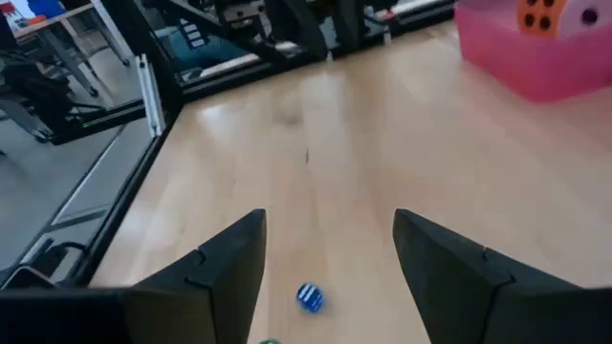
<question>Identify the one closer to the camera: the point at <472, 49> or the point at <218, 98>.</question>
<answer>point at <472, 49></answer>
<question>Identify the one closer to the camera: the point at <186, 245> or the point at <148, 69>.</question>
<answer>point at <186, 245></answer>
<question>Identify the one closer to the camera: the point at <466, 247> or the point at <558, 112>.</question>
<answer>point at <466, 247></answer>
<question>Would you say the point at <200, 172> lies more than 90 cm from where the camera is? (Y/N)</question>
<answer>N</answer>
